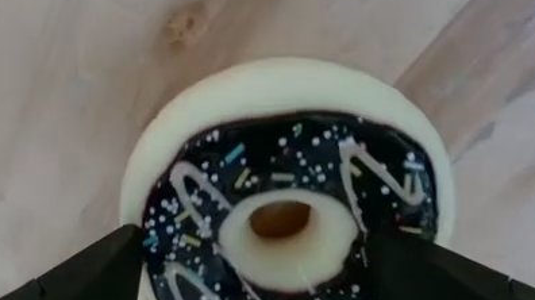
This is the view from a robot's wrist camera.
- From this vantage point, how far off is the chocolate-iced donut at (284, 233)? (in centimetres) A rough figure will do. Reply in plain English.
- 11 cm or so.
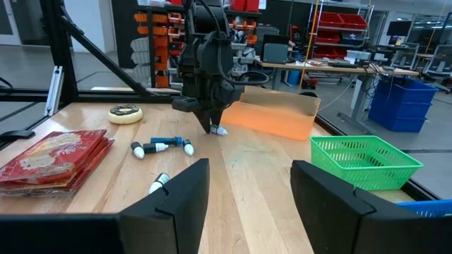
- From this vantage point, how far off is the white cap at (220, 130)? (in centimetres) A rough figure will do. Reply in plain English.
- 56 cm or so.
